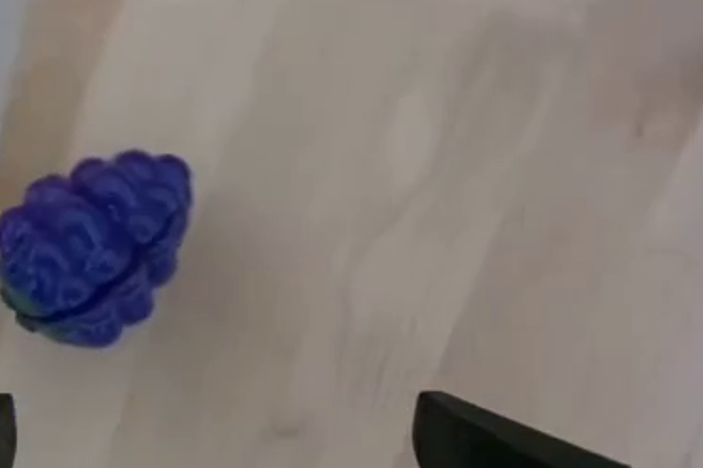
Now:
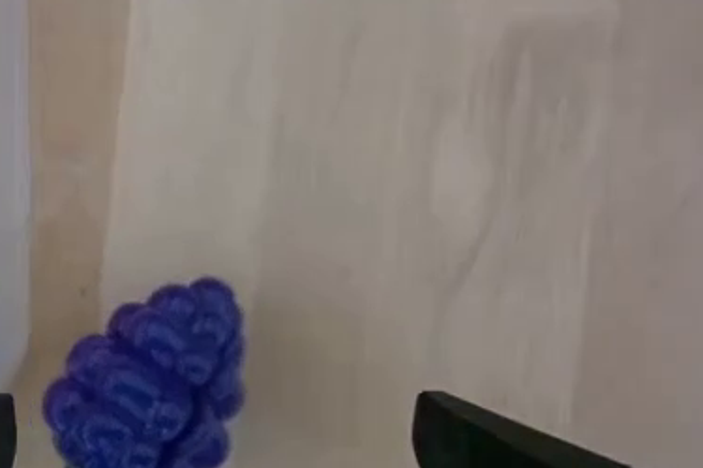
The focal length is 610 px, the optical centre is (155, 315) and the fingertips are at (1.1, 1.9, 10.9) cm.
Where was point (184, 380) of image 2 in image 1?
[129, 236]
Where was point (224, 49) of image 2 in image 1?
out of view
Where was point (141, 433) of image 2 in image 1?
[80, 270]
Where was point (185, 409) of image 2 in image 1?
[124, 260]
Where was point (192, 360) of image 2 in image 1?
[140, 219]
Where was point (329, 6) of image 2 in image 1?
out of view
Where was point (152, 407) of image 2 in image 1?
[95, 250]
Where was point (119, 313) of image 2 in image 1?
[84, 163]
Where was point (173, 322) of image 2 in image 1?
[132, 182]
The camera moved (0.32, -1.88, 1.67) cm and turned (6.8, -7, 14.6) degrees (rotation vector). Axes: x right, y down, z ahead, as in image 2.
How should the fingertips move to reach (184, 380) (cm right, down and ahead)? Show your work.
In image 1: (129, 236)
Lens distortion: small
Without the rotation = (129, 236) rotated by (-6.8, 7, -14.6) degrees = (193, 308)
Disparity in y = 308 − 380 = -72 px
Pixels from centre = 308 − 315 = -7 px
Depth = (focal length × move down − pixels from centre × move ahead) ÷ disparity = (610 × (-1.88) − (-7) × 1.67) ÷ (-72) = (-1146.8 − (-11.69)) ÷ (-72) = -1135.11 ÷ (-72) = 15.8 cm
Right of the camera = (x − centre x) × depth ÷ focal length = (184 − 155) × 15.8 ÷ 610 = 0.8 cm
Down from the camera = (y − centre y) × depth ÷ focal length = (380 − 315) × 15.8 ÷ 610 = 1.7 cm
Offset = (right, down, depth) − fingertips = (0.8, 1.7, 15.8) − (1.1, 1.9, 10.9) = (-0.3, -0.2, 4.9) cm
If I closed now, would that point be between the fingertips? no
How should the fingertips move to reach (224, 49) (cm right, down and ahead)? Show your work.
In image 1: out of view, so can't triangulate
Depth by eye ≈ 18.6 cm
Right of the camera = (x − centre x) × depth ÷ focal length = (224 − 155) × 18.6 ÷ 610 = 2.1 cm
Down from the camera = (y − centre y) × depth ÷ focal length = (49 − 315) × 18.6 ÷ 610 = -8.1 cm
Offset = (right, down, depth) − fingertips = (2.1, -8.1, 18.6) − (1.1, 1.9, 10.9) = (1.0, -10.0, 7.7) cm
If I closed now, would that point be between the fingertips? no
